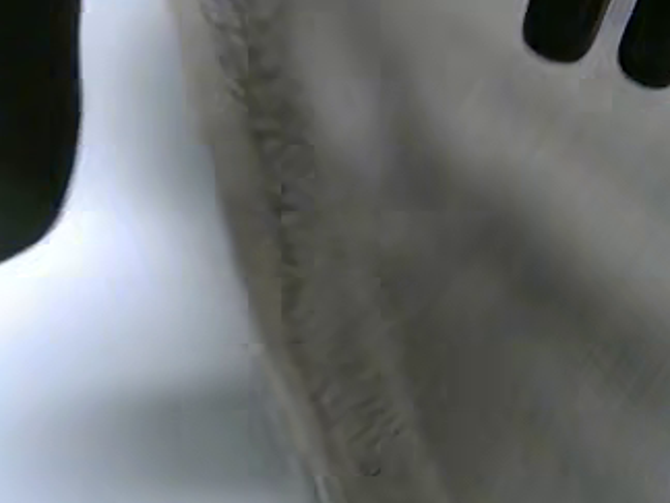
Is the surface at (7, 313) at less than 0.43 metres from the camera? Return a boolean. True
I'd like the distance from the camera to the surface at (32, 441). The camera is 0.201 metres from the surface at (32, 441).
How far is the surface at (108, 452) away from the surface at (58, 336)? Somewhere around 0.034 metres.
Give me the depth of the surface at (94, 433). The surface at (94, 433) sits about 0.206 metres away.
